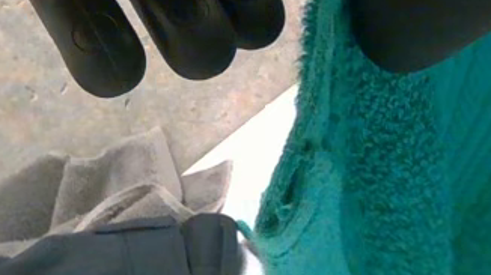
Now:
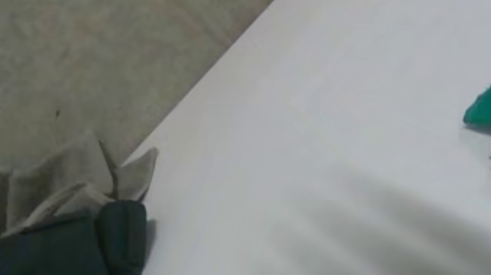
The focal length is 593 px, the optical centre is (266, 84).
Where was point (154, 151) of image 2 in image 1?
[229, 163]
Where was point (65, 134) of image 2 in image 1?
[131, 127]
